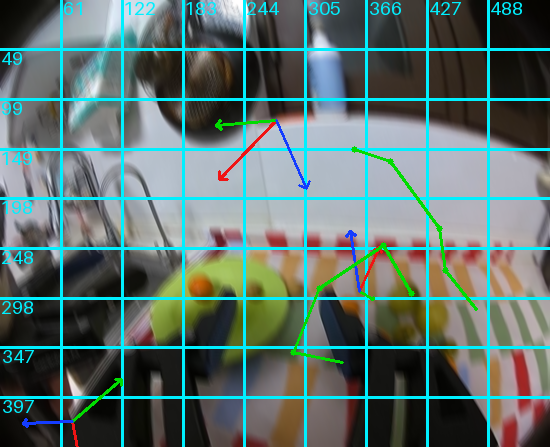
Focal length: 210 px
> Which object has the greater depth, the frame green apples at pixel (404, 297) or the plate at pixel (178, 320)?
plate
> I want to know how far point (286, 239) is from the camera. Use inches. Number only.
16.3
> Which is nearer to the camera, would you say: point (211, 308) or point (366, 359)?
point (366, 359)
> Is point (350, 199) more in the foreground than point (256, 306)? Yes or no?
No
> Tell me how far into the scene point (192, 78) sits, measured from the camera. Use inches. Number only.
10.4
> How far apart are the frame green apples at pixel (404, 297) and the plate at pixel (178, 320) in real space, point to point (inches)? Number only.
13.2
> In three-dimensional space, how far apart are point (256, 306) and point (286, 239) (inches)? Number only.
6.0
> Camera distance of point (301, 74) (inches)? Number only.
12.5
